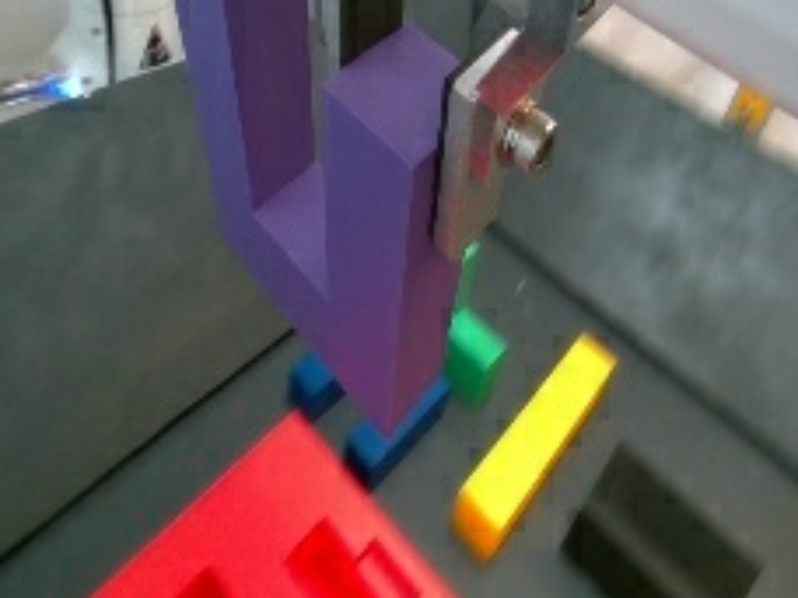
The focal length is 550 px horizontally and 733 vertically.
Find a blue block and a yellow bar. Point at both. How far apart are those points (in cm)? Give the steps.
Blue block: at (372, 456), depth ≈ 42.9 cm
Yellow bar: at (512, 473), depth ≈ 43.0 cm
Offset across the image ≈ 11.0 cm
Depth offset = 43.0 - 42.9 = 0.1 cm
Straight-line distance = sqrt(offset across the image^2 + depth offset^2) = sqrt(11.0^2 + 0.1^2) = 11.0 cm
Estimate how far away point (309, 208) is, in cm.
20.0
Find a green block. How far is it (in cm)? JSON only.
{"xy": [477, 351], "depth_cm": 49.1}
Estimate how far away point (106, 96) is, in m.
0.429
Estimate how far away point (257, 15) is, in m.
0.158
